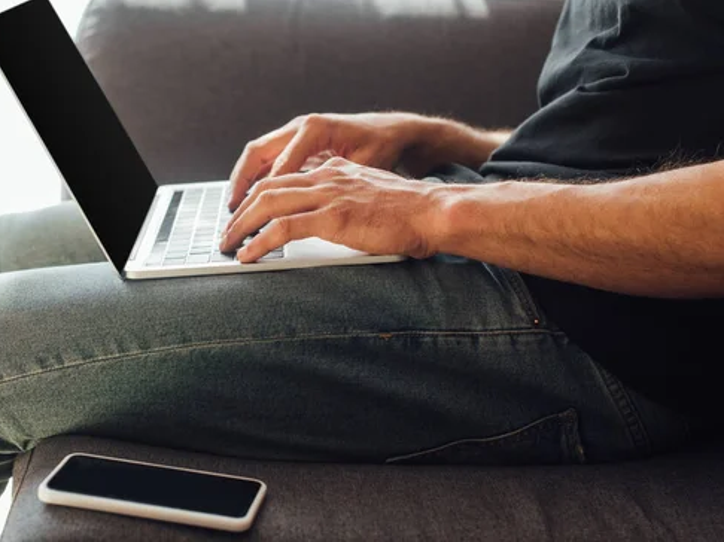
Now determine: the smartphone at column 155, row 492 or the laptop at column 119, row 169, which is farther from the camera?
The laptop.
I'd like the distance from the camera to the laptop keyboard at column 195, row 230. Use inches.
About 40 in.
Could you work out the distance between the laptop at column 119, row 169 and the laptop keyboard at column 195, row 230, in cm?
About 9 cm.
